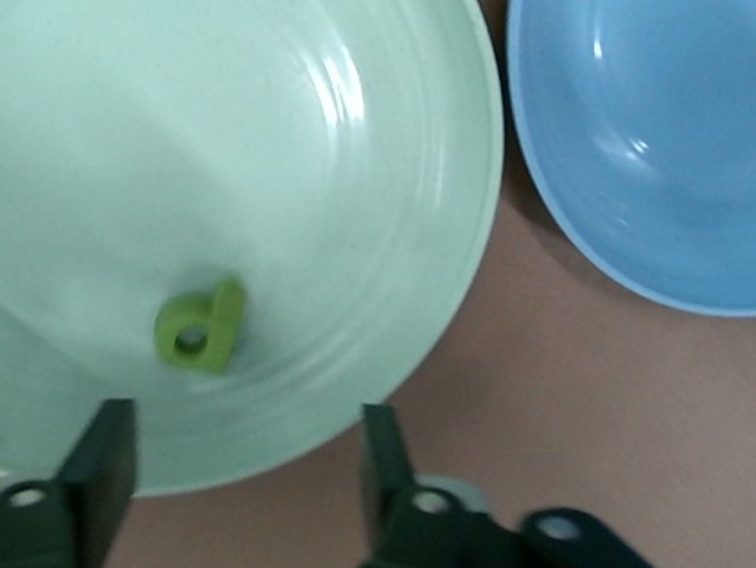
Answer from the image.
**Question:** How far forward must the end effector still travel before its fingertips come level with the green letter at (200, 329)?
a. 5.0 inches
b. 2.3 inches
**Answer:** b

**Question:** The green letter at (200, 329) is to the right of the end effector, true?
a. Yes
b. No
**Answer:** b

